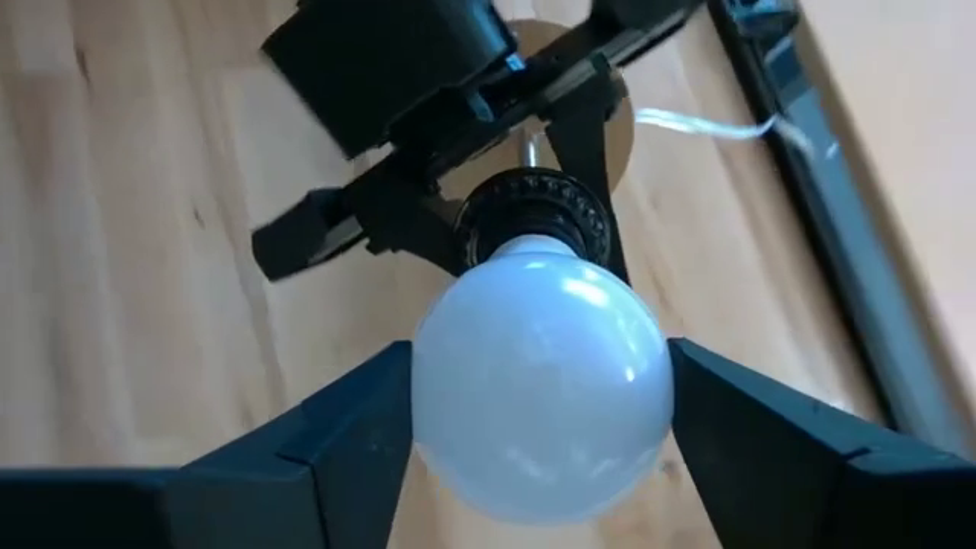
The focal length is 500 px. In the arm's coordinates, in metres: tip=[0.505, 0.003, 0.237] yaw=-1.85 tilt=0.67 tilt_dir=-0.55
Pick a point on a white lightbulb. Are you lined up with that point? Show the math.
White lightbulb: pixel (543, 382)
Going straight down, the gripper lands at: (544, 360)
Gap right in the image ≈ -0.006 m
Gap up in the image ≈ -0.006 m
Image right, in the arm's axes = (cos(yaw), sin(yaw)) = (cos(-1.85), sin(-1.85)) = (-0.276, -0.961)
Image up, in the arm's axes = (-sin(yaw), cos(yaw)) = (0.961, -0.276)
Move = gap right * image right + gap up * image up = -0.006 * (-0.276, -0.961) + (-0.006) * (0.961, -0.276) = (-0.004, 0.007) m
Target = tip + move = (0.505, 0.003) + (-0.004, 0.007) = (0.501, 0.010) m
Length of the move = sqrt((-0.004)^2 + 0.007^2) = 0.008 m
Lined up (within 0.02 m)? 0.008 < 0.02, so yes
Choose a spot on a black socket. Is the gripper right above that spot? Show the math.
Black socket: pixel (485, 214)
Going straight down, the gripper lands at: (544, 360)
Gap right in the image ≈ -0.005 m
Gap up in the image ≈ 0.056 m
Image right, in the arm's axes = (cos(yaw), sin(yaw)) = (cos(-1.85), sin(-1.85)) = (-0.276, -0.961)
Image up, in the arm's axes = (-sin(yaw), cos(yaw)) = (0.961, -0.276)
Move = gap right * image right + gap up * image up = -0.005 * (-0.276, -0.961) + 0.056 * (0.961, -0.276) = (0.055, -0.011) m
Target = tip + move = (0.505, 0.003) + (0.055, -0.011) = (0.560, -0.008) m
Length of the move = sqrt(0.055^2 + (-0.011)^2) = 0.056 m
Lined up (within 0.02 m)? 0.056 >= 0.02, so no
